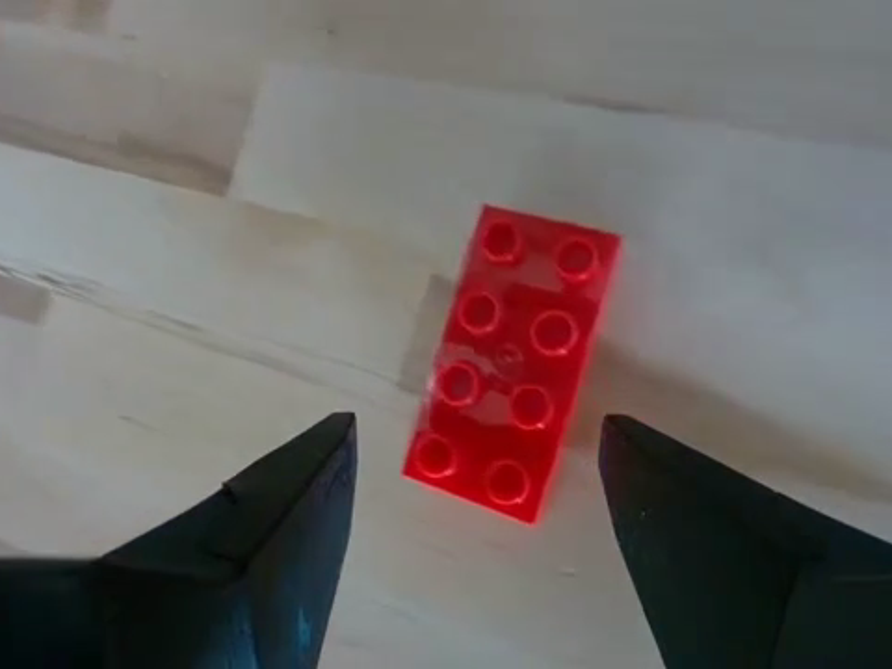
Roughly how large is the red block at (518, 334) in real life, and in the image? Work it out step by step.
Physical size ≈ 6.2 cm
Edge pixels: (470, 500), (553, 219)
Size in pixels = √((553 − 470)² + (500 − 219)²) = 293 px
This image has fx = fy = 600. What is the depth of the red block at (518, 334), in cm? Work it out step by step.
Depth = focal length × physical size ÷ size in pixels = 600 × 6.2 ÷ 293 = 12.7 cm
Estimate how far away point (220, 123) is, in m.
0.185
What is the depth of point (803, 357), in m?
0.129
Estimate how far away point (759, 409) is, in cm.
13.1
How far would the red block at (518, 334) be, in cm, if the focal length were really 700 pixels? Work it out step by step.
Depth = focal length × physical size ÷ size in pixels = 700 × 6.2 ÷ 293 = 14.8 cm
